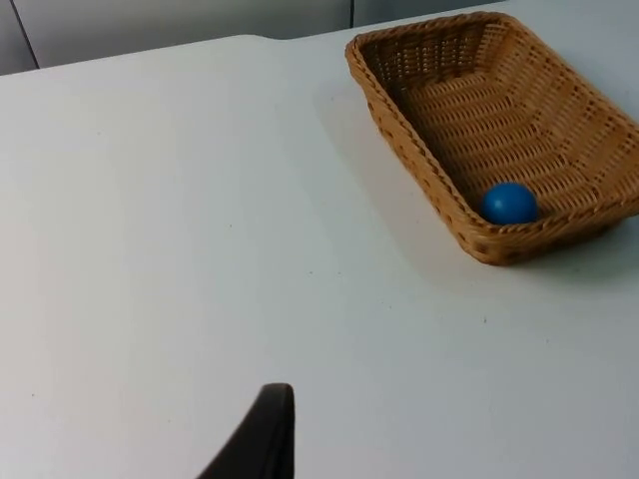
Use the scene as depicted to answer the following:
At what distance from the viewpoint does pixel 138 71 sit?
2.294 feet

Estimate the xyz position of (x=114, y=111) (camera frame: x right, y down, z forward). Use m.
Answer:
(-0.220, -0.147, 0.649)

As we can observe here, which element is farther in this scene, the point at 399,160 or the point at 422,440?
the point at 399,160

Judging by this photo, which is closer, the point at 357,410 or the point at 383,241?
the point at 357,410

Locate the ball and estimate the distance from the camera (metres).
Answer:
(509, 203), 0.494 metres

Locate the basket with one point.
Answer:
[419,165]

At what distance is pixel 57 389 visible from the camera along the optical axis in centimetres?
42.6

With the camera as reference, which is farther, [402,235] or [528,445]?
[402,235]

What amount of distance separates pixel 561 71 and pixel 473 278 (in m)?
0.241

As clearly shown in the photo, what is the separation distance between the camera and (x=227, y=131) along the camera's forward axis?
623mm

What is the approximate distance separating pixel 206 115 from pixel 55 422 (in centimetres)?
35.0

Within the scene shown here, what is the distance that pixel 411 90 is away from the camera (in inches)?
25.84

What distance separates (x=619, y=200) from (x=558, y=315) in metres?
0.102

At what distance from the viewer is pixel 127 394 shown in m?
0.423

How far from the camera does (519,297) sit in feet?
1.563

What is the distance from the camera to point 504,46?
64.7 centimetres

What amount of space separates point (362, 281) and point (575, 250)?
179mm

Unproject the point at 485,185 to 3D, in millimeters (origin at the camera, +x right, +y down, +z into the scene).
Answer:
(147, -60, 558)

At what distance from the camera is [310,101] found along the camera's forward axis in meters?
0.657
